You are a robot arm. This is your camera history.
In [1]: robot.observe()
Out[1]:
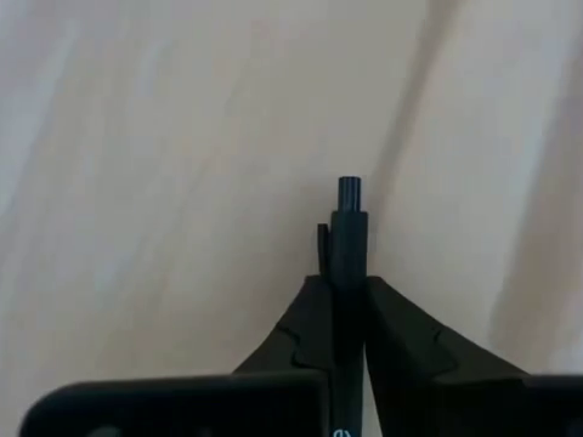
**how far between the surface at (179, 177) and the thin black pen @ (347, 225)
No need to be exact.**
around 45 mm

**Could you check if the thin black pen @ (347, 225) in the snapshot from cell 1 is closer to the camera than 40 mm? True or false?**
false

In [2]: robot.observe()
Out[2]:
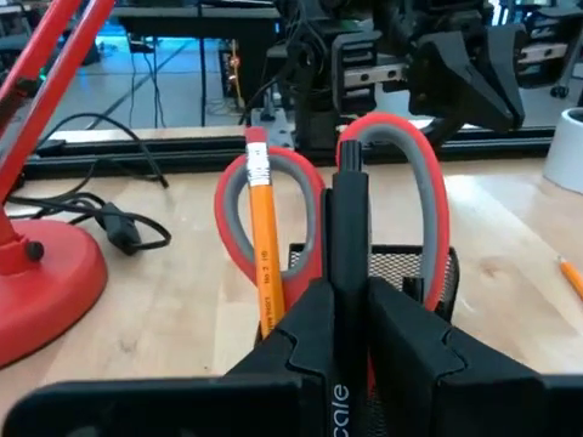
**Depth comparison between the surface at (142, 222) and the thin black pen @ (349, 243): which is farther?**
the surface at (142, 222)

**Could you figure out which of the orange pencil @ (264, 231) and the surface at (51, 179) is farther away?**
the surface at (51, 179)

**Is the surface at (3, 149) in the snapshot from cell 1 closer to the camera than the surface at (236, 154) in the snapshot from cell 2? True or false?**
true

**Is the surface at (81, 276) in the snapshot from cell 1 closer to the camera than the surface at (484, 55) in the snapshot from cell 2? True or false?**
true

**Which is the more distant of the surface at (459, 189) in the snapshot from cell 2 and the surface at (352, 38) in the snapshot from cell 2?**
the surface at (459, 189) in the snapshot from cell 2

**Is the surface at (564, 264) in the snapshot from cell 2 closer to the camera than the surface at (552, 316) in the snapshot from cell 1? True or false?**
false

